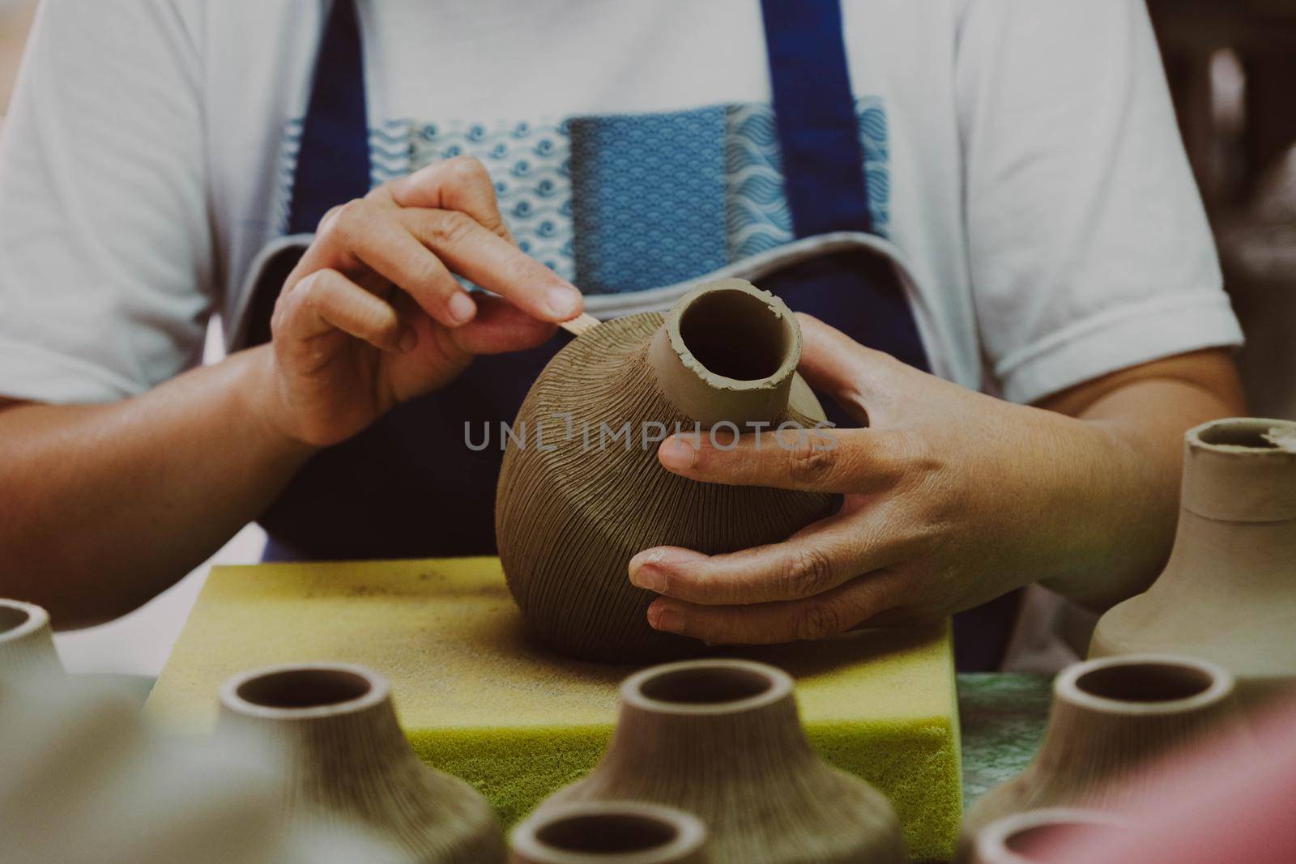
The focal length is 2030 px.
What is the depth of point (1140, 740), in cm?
44.4
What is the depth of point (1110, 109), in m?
0.78
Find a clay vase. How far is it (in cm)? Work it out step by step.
Location: (625, 478)
Opposite edges: (531, 628), (762, 291)
Size in pixels = sqrt((762 - 531)^2 + (628 - 291)^2) = 409 px
True size ≈ 12.5 cm
Depth = focal length * true size / size in pixels = 2030 * 12.5 / 409 = 62.0 cm
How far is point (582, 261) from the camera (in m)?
0.79
